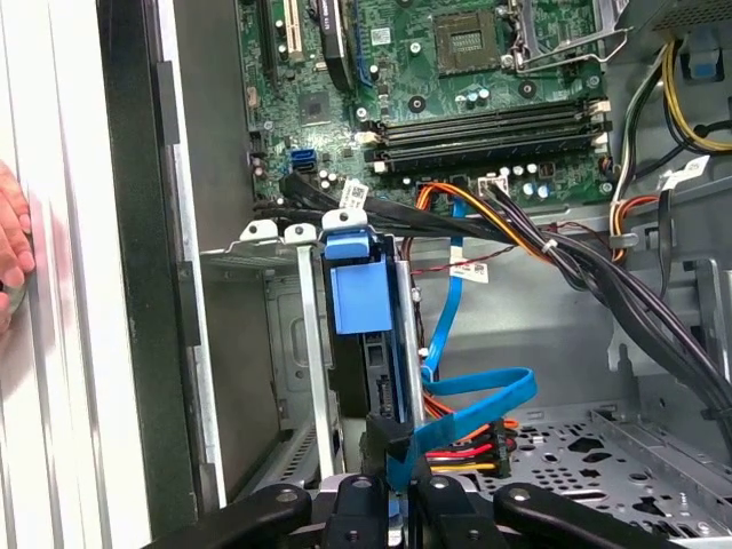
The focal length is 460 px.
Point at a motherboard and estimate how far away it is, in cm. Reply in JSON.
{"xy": [395, 96], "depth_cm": 31.4}
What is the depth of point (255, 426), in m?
0.267
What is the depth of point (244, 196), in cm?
28.6
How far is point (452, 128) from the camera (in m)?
0.299
